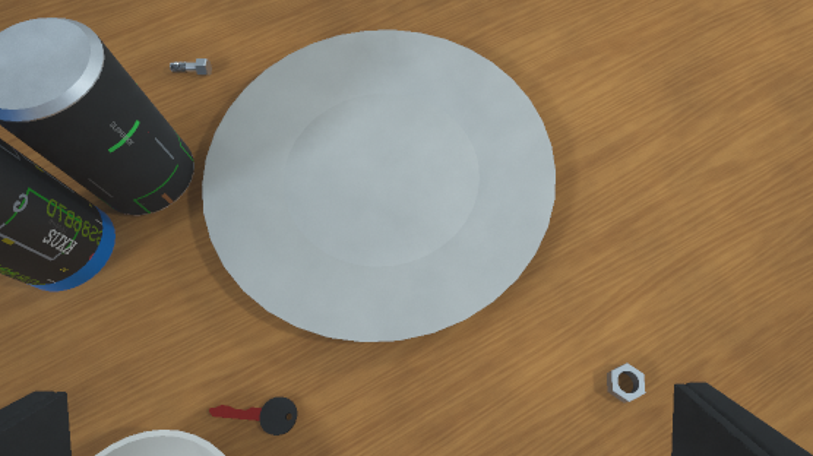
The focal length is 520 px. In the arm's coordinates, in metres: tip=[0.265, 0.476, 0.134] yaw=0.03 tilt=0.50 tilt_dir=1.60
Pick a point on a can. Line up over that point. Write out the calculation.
Can: pixel (81, 113)
Going straight down, the gripper lands at: (412, 437)
Gap right in the image ≈ -0.165 m
Gap up in the image ≈ 0.153 m
Image right, in the arm's axes = (cos(yaw), sin(yaw)) = (cos(0.03), sin(0.03)) = (1.000, 0.030)
Image up, in the arm's axes = (-sin(yaw), cos(yaw)) = (-0.030, 1.000)
Move = gap right * image right + gap up * image up = -0.165 * (1.000, 0.030) + 0.153 * (-0.030, 1.000) = (-0.170, 0.148) m
Goal = tip + move = (0.265, 0.476) + (-0.170, 0.148) = (0.095, 0.624) m
Length of the move = sqrt((-0.170)^2 + 0.148^2) = 0.225 m
Lined up before moving (within 0.02 m)? 0.225 >= 0.02, so no
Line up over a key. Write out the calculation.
Key: pixel (266, 414)
Going straight down, the gripper lands at: (412, 437)
Gap right in the image ≈ -0.087 m
Gap up in the image ≈ 0.014 m
Image right, in the arm's axes = (cos(yaw), sin(yaw)) = (cos(0.03), sin(0.03)) = (1.000, 0.030)
Image up, in the arm's axes = (-sin(yaw), cos(yaw)) = (-0.030, 1.000)
Move = gap right * image right + gap up * image up = -0.087 * (1.000, 0.030) + 0.014 * (-0.030, 1.000) = (-0.087, 0.011) m
Goal = tip + move = (0.265, 0.476) + (-0.087, 0.011) = (0.178, 0.487) m
Length of the move = sqrt((-0.087)^2 + 0.011^2) = 0.088 m
Lined up before moving (within 0.02 m)? 0.088 >= 0.02, so no
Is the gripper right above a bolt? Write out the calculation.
Bolt: pixel (193, 67)
Going straight down, the gripper lands at: (412, 437)
Gap right in the image ≈ -0.169 m
Gap up in the image ≈ 0.265 m
Image right, in the arm's axes = (cos(yaw), sin(yaw)) = (cos(0.03), sin(0.03)) = (1.000, 0.030)
Image up, in the arm's axes = (-sin(yaw), cos(yaw)) = (-0.030, 1.000)
Move = gap right * image right + gap up * image up = -0.169 * (1.000, 0.030) + 0.265 * (-0.030, 1.000) = (-0.177, 0.260) m
Goal = tip + move = (0.265, 0.476) + (-0.177, 0.260) = (0.088, 0.736) m
Length of the move = sqrt((-0.177)^2 + 0.260^2) = 0.315 m
Lined up (within 0.02 m)? 0.315 >= 0.02, so no
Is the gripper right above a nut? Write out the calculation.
Nut: pixel (636, 383)
Going straight down, the gripper lands at: (412, 437)
Gap right in the image ≈ 0.136 m
Gap up in the image ≈ 0.028 m
Image right, in the arm's axes = (cos(yaw), sin(yaw)) = (cos(0.03), sin(0.03)) = (1.000, 0.030)
Image up, in the arm's axes = (-sin(yaw), cos(yaw)) = (-0.030, 1.000)
Move = gap right * image right + gap up * image up = 0.136 * (1.000, 0.030) + 0.028 * (-0.030, 1.000) = (0.135, 0.032) m
Goal = tip + move = (0.265, 0.476) + (0.135, 0.032) = (0.400, 0.508) m
Length of the move = sqrt(0.135^2 + 0.032^2) = 0.139 m
Lined up (within 0.02 m)? 0.139 >= 0.02, so no
